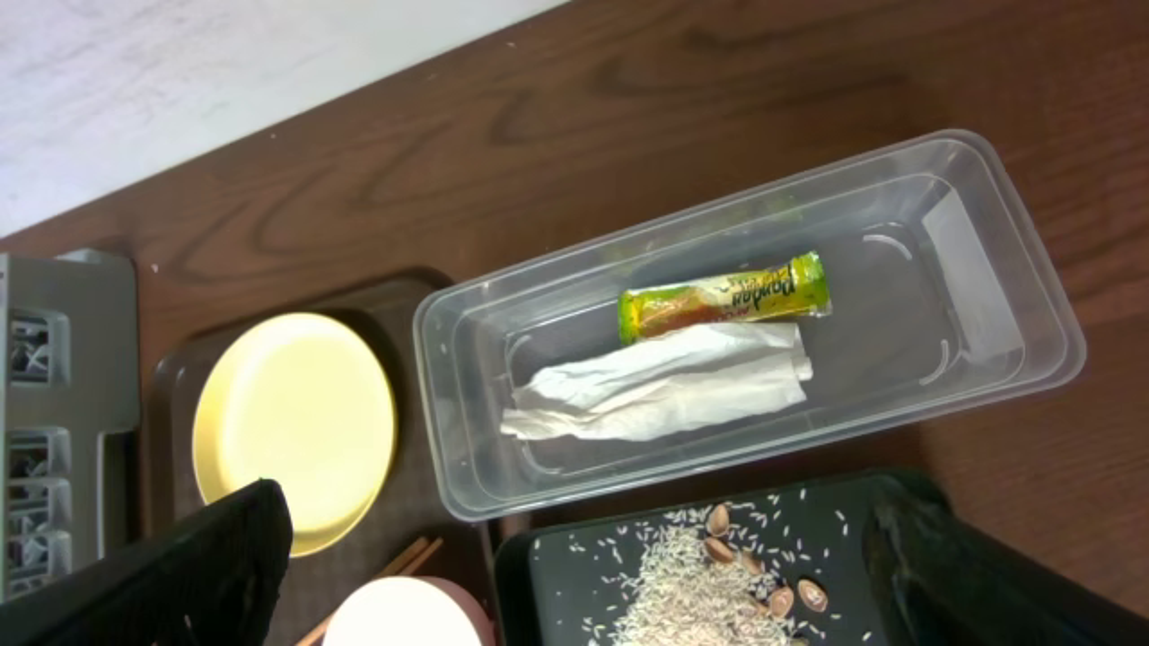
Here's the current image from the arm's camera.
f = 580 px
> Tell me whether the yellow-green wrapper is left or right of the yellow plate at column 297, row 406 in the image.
right
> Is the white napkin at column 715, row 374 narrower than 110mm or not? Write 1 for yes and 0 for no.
1
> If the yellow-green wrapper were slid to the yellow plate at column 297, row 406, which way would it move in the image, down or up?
down
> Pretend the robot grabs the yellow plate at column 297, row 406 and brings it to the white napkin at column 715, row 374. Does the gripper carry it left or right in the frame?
right
